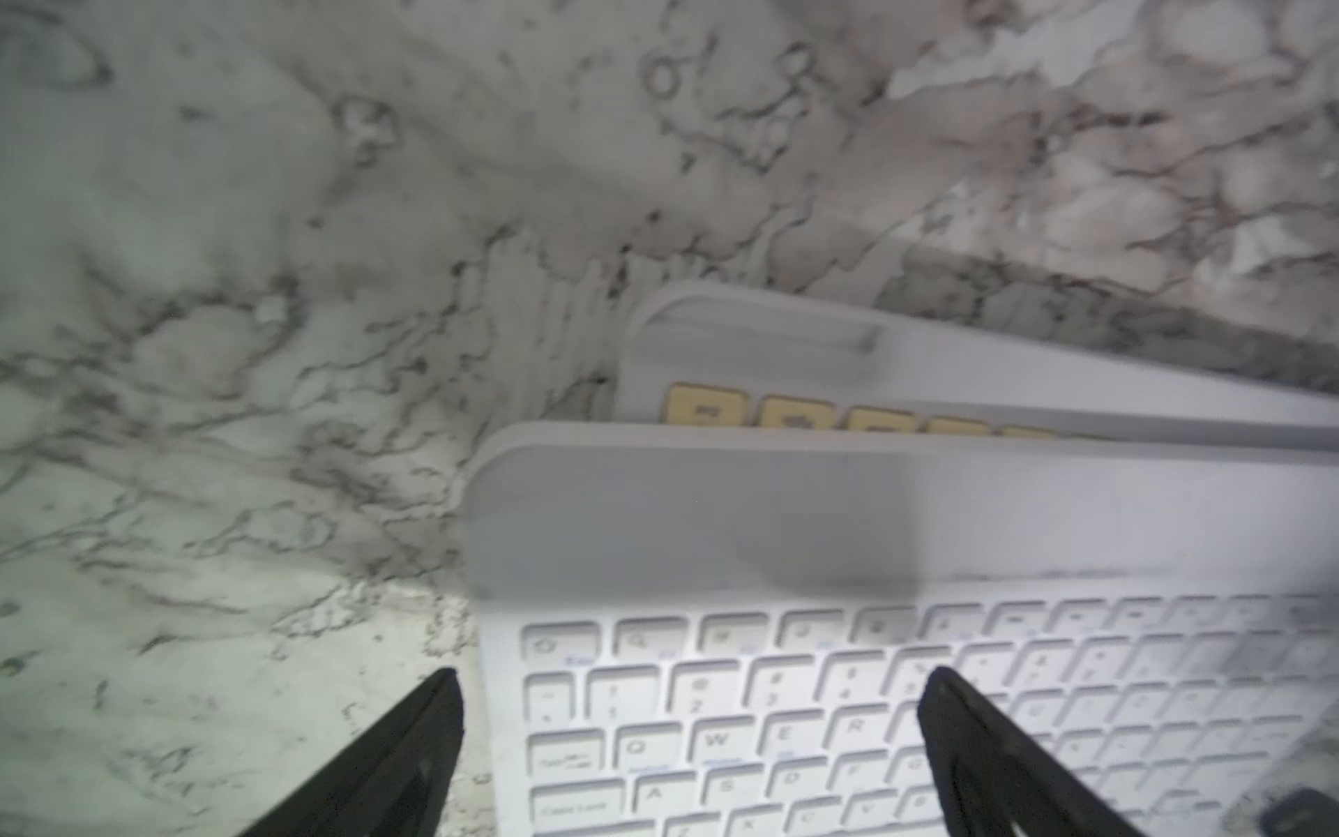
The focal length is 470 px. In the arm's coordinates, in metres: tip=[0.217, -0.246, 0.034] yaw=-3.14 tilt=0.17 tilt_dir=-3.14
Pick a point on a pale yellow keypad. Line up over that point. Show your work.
Pale yellow keypad: pixel (792, 413)
Going straight down, the gripper lands at: (684, 685)
Gap right in the picture ≈ 0.021 m
Gap up in the picture ≈ 0.052 m
Picture right, in the arm's axes = (cos(yaw), sin(yaw)) = (cos(-3.14), sin(-3.14)) = (-1.000, -0.002)
Picture up, in the arm's axes = (-sin(yaw), cos(yaw)) = (0.002, -1.000)
Move = gap right × picture right + gap up × picture up = 0.021 × (-1.000, -0.002) + 0.052 × (0.002, -1.000) = (-0.021, -0.052) m
Target = tip + move = (0.217, -0.246) + (-0.021, -0.052) = (0.196, -0.298) m
Length of the move = √((-0.021)² + (-0.052)²) = 0.056 m
Lined up before moving (within 0.02 m)? 0.056 ≥ 0.02, so no
